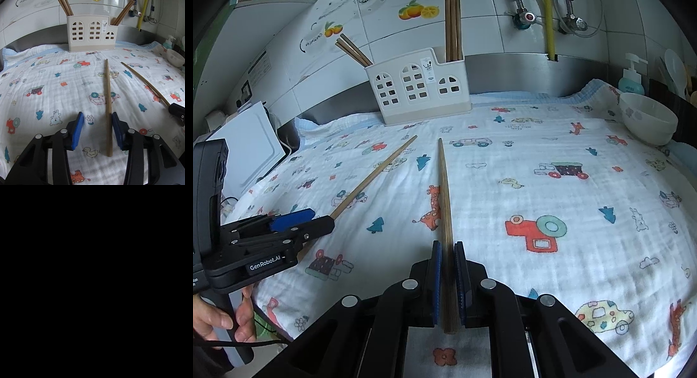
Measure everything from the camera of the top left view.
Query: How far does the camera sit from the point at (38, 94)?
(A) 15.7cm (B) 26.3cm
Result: (A) 15.7cm
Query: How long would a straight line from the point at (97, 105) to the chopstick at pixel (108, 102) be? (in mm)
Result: 19mm
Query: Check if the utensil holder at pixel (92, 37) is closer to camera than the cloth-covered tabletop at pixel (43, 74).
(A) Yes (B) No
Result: (B) No
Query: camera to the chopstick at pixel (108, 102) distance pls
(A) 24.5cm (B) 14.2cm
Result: (B) 14.2cm
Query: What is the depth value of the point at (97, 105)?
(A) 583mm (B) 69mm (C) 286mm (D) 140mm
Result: (D) 140mm
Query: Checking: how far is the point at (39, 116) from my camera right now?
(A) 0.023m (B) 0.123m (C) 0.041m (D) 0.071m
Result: (B) 0.123m
